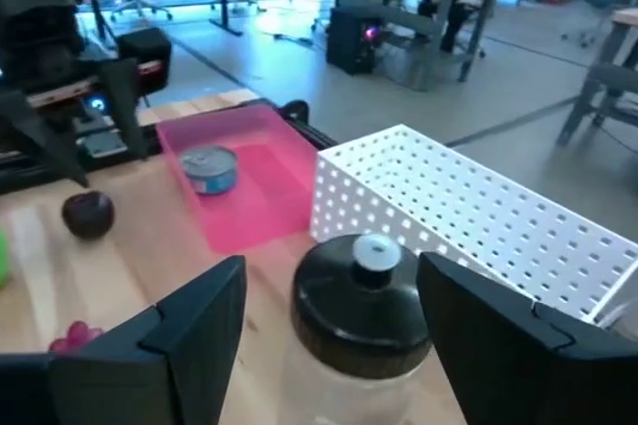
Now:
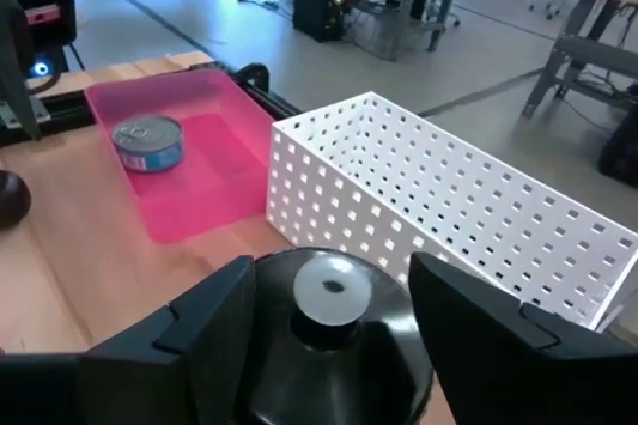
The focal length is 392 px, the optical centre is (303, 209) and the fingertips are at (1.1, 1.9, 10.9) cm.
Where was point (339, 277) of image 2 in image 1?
[381, 245]
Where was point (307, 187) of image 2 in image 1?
[346, 205]
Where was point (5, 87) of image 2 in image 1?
[125, 125]
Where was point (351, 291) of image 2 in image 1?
[388, 252]
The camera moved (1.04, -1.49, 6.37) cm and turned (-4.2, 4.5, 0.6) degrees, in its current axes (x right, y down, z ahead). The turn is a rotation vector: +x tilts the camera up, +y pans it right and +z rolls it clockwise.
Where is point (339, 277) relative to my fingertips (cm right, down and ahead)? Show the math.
Same point in image 1: (381, 245)
Lens distortion: small
With the camera's turn undone = (381, 245) rotated by (4.2, -4.5, -0.6) degrees = (349, 215)
Disparity in y = 215 - 277 = -62 px
Pixels from centre = 215 - 209 = 6 px
Depth = (focal length · move down - pixels from centre · move ahead) / disparity = (392 · (-1.49) - 6 · 6.37) / (-62) = (-584.08 - 38.22) / (-62) = -622.3 / (-62) = 10.0 cm
Right of the camera = (x - centre x) · depth / focal length = (339 - 303) · 10.0 / 392 = 0.9 cm
Down from the camera = (y - centre y) · depth / focal length = (277 - 209) · 10.0 / 392 = 1.7 cm
Offset = (right, down, depth) - fingertips = (0.9, 1.7, 10.0) - (1.1, 1.9, 10.9) = (-0.2, -0.2, -0.9) cm
Is that point where the fingertips would close? yes
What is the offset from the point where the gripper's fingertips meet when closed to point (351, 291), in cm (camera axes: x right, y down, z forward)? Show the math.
Same point in image 1: (388, 252)
Lens distortion: small
With the camera's turn undone = (388, 252) rotated by (4.2, -4.5, -0.6) degrees = (356, 222)
Disparity in y = 222 - 291 = -69 px
Pixels from centre = 222 - 209 = 13 px
Depth = (focal length · move down - pixels from centre · move ahead) / disparity = (392 · (-1.49) - 13 · 6.37) / (-69) = (-584.08 - 82.81) / (-69) = -666.89 / (-69) = 9.7 cm
Right of the camera = (x - centre x) · depth / focal length = (351 - 303) · 9.7 / 392 = 1.2 cm
Down from the camera = (y - centre y) · depth / focal length = (291 - 209) · 9.7 / 392 = 2.0 cm
Offset = (right, down, depth) - fingertips = (1.2, 2.0, 9.7) - (1.1, 1.9, 10.9) = (0.1, 0.1, -1.2) cm
Is that point where the fingertips would close? yes
